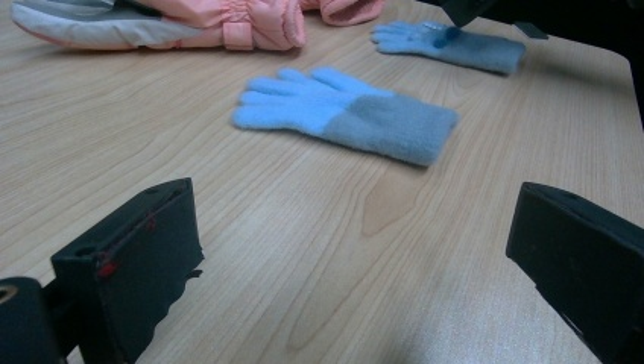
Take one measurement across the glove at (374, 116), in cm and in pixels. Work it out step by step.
Physical span: about 13.4 cm
Edge pixels: (246, 89), (450, 132)
Span in the image = sqrt((450 - 246)^2 + (132 - 89)^2) = 208 px
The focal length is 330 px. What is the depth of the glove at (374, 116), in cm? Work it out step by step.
Depth = focal length * physical span / span in the image = 330 * 13.4 / 208 = 21.3 cm
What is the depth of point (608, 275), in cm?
6.3
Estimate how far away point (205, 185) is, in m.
0.166
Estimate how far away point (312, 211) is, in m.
0.159
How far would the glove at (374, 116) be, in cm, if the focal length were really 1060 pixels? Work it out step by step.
Depth = focal length * physical span / span in the image = 1060 * 13.4 / 208 = 68.3 cm
